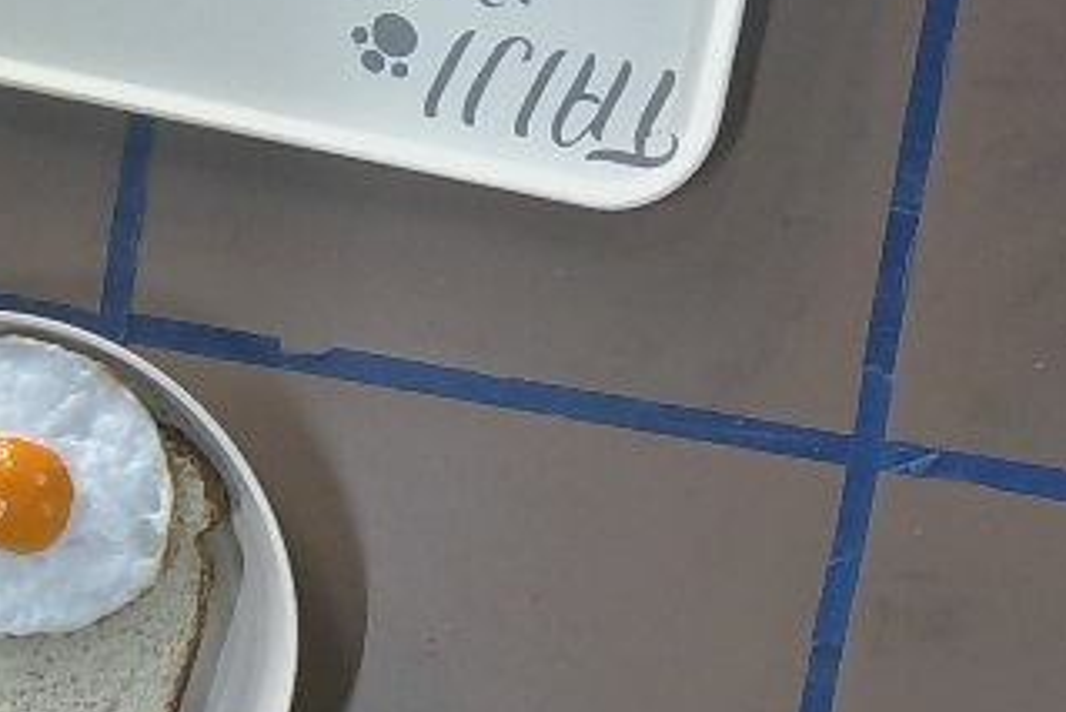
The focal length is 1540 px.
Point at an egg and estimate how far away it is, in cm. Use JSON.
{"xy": [31, 496], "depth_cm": 46.6}
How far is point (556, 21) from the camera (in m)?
0.481
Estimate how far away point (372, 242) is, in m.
0.490
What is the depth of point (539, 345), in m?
0.490
